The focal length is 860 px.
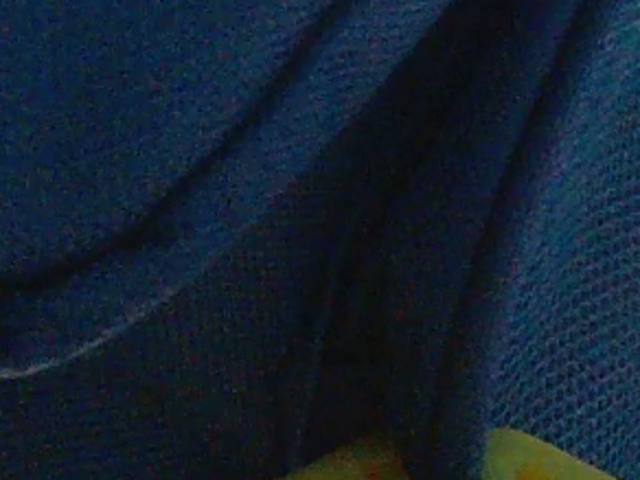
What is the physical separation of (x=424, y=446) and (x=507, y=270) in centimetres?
1.6

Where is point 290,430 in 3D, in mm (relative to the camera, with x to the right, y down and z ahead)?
(-3, 18, 84)

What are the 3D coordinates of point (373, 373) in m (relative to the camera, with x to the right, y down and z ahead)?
(0.005, 0.013, 0.084)

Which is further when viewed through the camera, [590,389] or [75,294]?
[590,389]

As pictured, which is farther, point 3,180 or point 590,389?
point 590,389

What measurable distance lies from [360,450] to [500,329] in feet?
0.069

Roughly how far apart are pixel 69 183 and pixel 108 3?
13 millimetres

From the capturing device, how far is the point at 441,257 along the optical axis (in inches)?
3.00

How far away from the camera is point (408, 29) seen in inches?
2.91

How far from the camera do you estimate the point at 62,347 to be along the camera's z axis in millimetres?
64

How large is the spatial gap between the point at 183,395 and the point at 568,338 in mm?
39

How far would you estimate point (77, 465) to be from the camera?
0.078 m

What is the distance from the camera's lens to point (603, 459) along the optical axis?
0.095 m

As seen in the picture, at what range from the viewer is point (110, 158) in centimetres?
6.5

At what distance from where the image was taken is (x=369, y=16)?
0.235ft

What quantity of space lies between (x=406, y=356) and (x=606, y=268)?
0.027 metres

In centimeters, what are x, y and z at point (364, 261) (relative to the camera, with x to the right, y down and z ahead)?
(0.5, 0.2, 8.5)

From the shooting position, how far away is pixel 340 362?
8.5 centimetres

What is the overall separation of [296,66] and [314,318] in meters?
0.025

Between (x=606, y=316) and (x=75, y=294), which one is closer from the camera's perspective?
(x=75, y=294)

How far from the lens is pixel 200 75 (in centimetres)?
6.6
